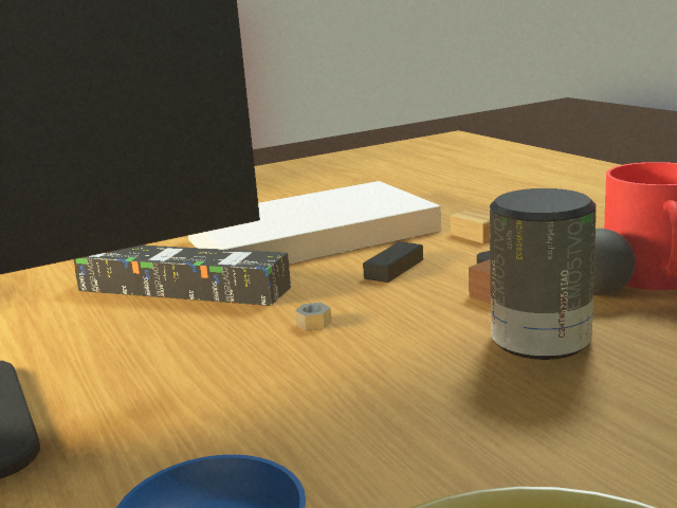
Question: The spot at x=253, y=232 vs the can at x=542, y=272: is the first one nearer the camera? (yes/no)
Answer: No.

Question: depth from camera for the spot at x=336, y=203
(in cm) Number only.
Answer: 91.5

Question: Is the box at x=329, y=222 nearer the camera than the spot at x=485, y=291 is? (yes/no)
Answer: No.

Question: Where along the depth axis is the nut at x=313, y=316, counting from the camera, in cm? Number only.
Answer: 65.7

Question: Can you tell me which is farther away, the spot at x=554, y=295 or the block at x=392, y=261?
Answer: block at x=392, y=261

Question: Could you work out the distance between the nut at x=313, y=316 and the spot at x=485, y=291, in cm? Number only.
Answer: 14.9

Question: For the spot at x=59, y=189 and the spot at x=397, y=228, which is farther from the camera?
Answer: spot at x=397, y=228

